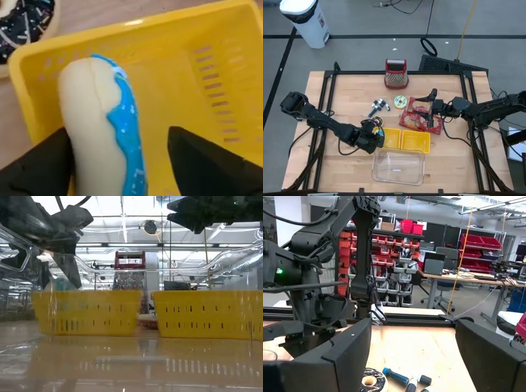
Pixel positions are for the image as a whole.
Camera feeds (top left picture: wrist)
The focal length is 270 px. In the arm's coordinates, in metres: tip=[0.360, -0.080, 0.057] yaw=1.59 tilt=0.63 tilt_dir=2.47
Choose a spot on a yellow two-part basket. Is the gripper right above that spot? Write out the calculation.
Yellow two-part basket: pixel (223, 79)
Going straight down, the gripper lands at: (119, 135)
Gap right in the image ≈ 0.104 m
Gap up in the image ≈ 0.034 m
Image right, in the arm's axes = (cos(yaw), sin(yaw)) = (cos(1.59), sin(1.59)) = (-0.019, 1.000)
Image up, in the arm's axes = (-sin(yaw), cos(yaw)) = (-1.000, -0.019)
Move = gap right × image right + gap up × image up = 0.104 × (-0.019, 1.000) + 0.034 × (-1.000, -0.019) = (-0.036, 0.103) m
Goal = tip + move = (0.360, -0.080) + (-0.036, 0.103) = (0.324, 0.023) m
Length of the move = √((-0.036)² + 0.103²) = 0.109 m
Lined up (within 0.02 m)? 0.109 ≥ 0.02, so no
